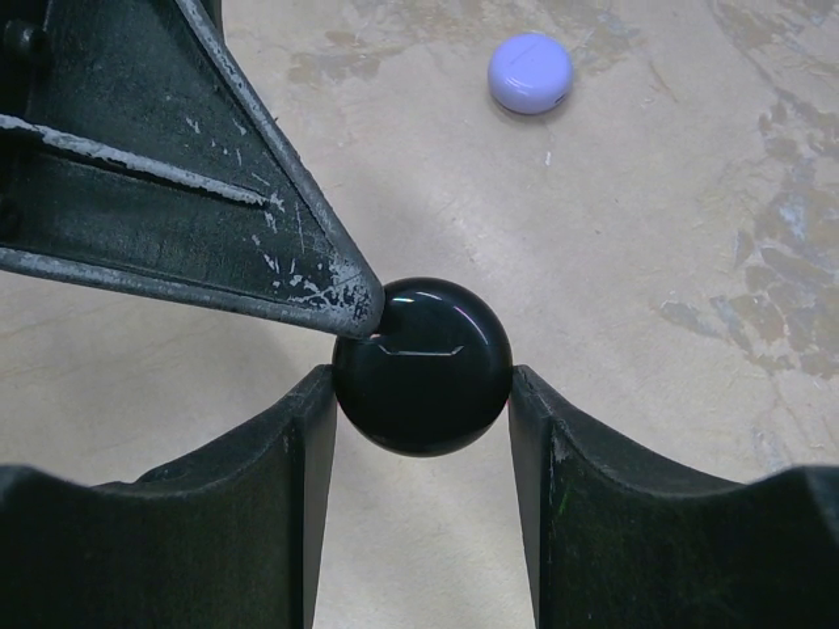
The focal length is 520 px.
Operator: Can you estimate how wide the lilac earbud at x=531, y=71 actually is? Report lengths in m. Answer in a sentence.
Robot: The width across the lilac earbud at x=531, y=71 works out to 0.048 m.
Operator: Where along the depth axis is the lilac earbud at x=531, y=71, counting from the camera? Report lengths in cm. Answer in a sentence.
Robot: Relative to the camera, the lilac earbud at x=531, y=71 sits at a depth of 29.3 cm.
